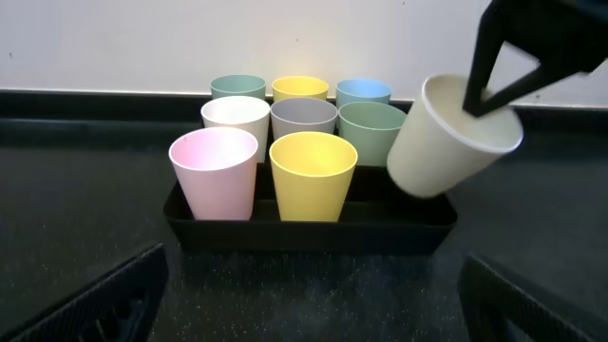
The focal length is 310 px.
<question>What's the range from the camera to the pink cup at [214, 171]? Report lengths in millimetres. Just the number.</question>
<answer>242</answer>
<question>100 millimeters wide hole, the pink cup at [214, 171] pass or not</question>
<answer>yep</answer>
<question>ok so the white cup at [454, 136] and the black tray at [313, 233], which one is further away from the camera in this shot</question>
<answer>black tray</answer>
